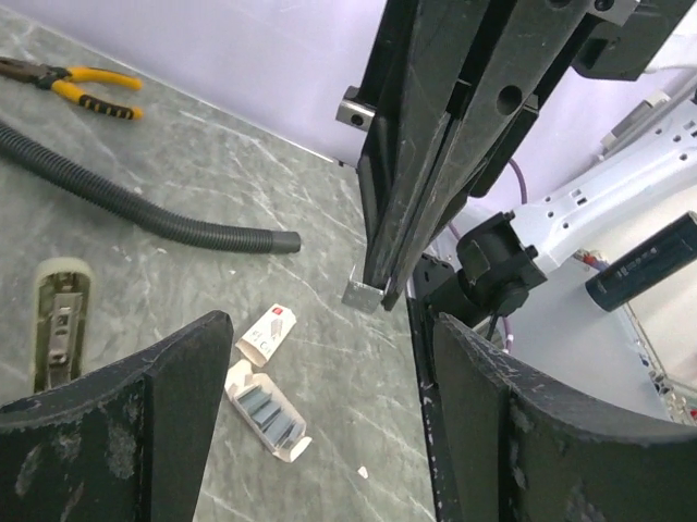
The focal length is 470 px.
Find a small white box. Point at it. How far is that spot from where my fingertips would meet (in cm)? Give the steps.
Where the fingertips would meet: pixel (330, 319), depth ≈ 14.9 cm
Small white box: pixel (259, 343), depth ≈ 40.0 cm
Forward = object depth − fingertip depth = 40.0 − 14.9 = 25.1 cm
Right of the fingertips ≈ -7.0 cm
Down from the fingertips ≈ 5.0 cm
Straight-line distance = √(forward² + right² + down²) = √(25.1² + (-7.0)² + 5.0²) = 26.5 cm
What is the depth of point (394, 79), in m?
0.18
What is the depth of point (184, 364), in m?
0.11
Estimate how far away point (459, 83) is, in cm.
15.6
